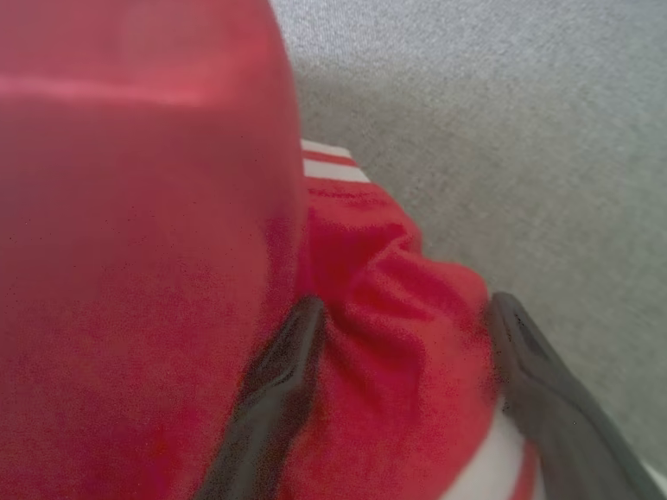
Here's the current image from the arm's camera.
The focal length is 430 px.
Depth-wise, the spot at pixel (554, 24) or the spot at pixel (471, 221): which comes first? The spot at pixel (471, 221).
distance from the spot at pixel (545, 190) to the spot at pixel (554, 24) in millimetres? 91 mm.
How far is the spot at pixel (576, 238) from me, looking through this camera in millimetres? 120 mm.
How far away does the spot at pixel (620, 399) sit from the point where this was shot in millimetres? 99 mm.
